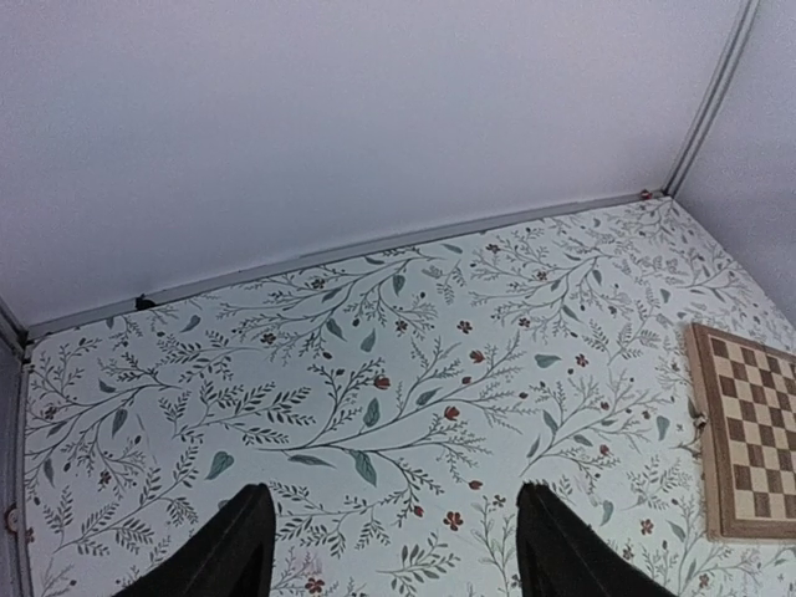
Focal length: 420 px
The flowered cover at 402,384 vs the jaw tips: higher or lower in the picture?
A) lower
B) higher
B)
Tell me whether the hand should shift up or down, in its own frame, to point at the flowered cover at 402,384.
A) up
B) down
B)
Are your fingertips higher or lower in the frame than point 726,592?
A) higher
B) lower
A)
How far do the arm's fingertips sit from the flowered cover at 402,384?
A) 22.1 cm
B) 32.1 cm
B)
